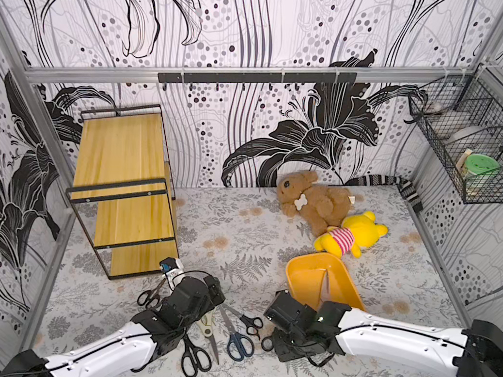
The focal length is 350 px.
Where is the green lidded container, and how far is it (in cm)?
(477, 168), 79.8 cm
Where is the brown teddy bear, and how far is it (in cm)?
(322, 208), 103.4 cm
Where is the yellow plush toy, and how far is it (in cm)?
(354, 234), 102.5 cm
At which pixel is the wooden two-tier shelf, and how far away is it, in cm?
(126, 206), 95.7 cm
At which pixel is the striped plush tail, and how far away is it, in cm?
(364, 180), 123.8 cm
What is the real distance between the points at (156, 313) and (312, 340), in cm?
28.5
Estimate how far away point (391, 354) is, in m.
0.523
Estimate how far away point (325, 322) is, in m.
0.605
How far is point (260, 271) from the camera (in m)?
1.028
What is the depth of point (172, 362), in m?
0.868
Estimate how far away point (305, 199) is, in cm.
108.2
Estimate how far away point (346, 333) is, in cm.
56.5
